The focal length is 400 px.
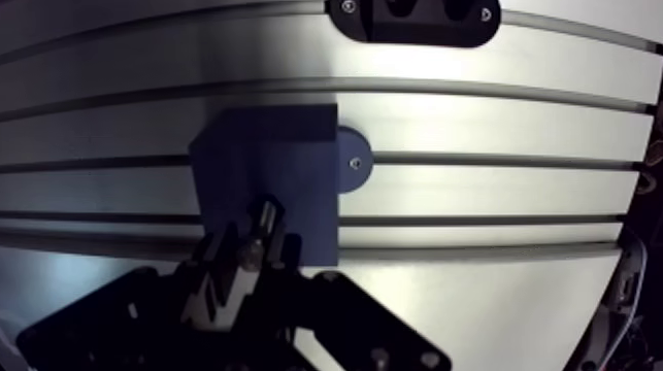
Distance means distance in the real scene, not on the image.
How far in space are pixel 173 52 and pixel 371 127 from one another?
0.460 ft

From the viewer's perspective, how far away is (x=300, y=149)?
0.191 meters

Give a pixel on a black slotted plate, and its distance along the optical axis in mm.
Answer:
(415, 15), 189 mm

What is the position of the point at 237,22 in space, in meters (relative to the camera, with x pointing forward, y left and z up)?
(0.226, 0.058, 0.102)

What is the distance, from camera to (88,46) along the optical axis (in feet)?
0.756

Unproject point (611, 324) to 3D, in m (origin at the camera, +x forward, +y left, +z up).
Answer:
(0.313, -0.290, -0.139)

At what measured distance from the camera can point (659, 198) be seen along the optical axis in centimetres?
133.7

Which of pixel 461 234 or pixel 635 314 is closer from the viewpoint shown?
pixel 461 234

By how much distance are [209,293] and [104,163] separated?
20.5 centimetres

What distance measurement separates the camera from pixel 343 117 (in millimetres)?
253

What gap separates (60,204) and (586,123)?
435mm

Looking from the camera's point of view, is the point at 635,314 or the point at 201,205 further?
the point at 635,314

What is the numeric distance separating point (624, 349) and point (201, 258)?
7.239ft

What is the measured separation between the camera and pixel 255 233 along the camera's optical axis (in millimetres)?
179

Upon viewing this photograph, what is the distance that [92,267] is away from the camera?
30.3 centimetres

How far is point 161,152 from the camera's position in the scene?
0.266 metres

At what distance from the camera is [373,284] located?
0.988ft

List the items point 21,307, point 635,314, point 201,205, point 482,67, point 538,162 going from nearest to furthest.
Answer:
point 201,205 < point 482,67 < point 538,162 < point 21,307 < point 635,314
